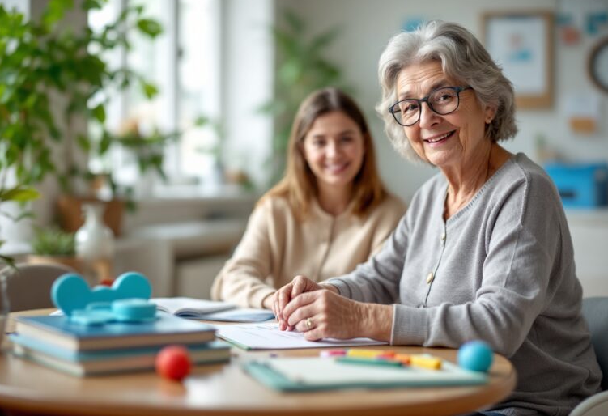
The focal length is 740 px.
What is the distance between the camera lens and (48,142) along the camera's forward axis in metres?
3.36

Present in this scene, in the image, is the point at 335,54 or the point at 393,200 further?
the point at 335,54

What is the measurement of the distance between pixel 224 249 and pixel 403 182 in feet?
5.20

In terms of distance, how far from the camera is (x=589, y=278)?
2.87 metres

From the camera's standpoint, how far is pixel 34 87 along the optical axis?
108 inches

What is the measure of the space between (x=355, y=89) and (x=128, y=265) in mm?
2462

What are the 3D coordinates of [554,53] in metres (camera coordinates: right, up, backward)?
(1.73, 1.07, -5.14)

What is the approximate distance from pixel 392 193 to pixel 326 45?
125 inches

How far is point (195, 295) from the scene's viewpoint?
13.7 ft

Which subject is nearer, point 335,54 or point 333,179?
point 333,179

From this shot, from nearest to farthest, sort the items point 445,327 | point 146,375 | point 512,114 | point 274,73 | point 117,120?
point 146,375 < point 445,327 < point 512,114 < point 117,120 < point 274,73

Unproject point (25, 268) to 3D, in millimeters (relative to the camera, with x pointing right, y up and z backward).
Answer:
(-748, -162, -1997)

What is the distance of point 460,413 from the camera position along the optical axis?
1.03 metres

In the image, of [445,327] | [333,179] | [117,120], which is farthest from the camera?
[117,120]

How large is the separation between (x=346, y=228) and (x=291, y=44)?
2880 mm

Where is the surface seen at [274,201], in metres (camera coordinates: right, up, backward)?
(-0.10, 0.02, -2.61)

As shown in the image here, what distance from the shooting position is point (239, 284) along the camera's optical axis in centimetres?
227

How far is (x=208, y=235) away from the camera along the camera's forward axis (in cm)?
432

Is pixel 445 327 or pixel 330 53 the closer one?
pixel 445 327

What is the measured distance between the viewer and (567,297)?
5.16ft

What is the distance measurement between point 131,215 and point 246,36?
6.21ft

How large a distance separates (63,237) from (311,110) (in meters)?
1.17

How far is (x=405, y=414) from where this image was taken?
3.21ft
